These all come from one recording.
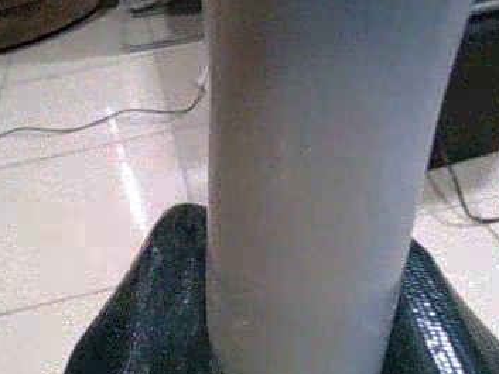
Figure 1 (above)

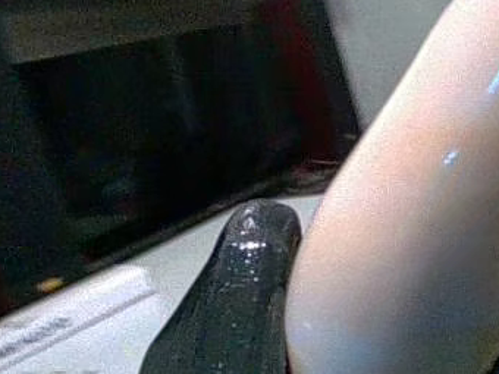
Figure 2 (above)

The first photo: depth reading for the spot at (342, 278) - 6 centimetres
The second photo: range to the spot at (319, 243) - 6 centimetres
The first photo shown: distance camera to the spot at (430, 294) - 7 centimetres
